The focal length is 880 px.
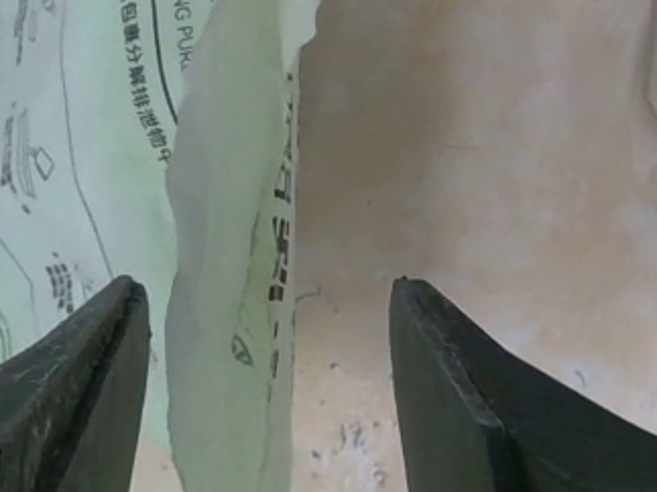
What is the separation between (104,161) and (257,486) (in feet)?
0.294

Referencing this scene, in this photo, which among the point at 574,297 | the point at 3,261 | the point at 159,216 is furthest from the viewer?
the point at 574,297

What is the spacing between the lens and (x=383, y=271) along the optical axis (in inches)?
13.38

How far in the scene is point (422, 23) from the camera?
0.334 meters

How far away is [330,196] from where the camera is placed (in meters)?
0.343

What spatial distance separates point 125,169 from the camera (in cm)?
21.4

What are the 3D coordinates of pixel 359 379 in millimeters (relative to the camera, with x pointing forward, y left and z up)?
(343, -11, -50)

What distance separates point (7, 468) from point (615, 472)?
0.167ft

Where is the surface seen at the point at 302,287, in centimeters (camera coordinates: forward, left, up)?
(34.7, 1.1, -1.6)

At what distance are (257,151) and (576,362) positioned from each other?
0.203 meters

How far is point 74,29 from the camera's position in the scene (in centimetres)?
21.6

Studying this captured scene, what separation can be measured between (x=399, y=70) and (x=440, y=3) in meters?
0.030

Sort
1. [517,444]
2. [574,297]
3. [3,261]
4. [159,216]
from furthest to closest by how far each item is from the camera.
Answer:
[574,297]
[3,261]
[159,216]
[517,444]

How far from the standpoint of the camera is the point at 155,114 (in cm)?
20.5

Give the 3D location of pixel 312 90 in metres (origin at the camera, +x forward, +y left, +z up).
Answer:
(0.344, 0.007, 0.062)

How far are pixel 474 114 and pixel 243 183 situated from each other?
0.617ft

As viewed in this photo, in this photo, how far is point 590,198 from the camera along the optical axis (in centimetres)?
32.2

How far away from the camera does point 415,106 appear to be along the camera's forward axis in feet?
1.100

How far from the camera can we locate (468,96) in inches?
13.02

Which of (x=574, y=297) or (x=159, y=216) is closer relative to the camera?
(x=159, y=216)

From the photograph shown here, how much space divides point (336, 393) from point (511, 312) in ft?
0.242

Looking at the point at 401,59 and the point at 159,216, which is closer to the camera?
the point at 159,216
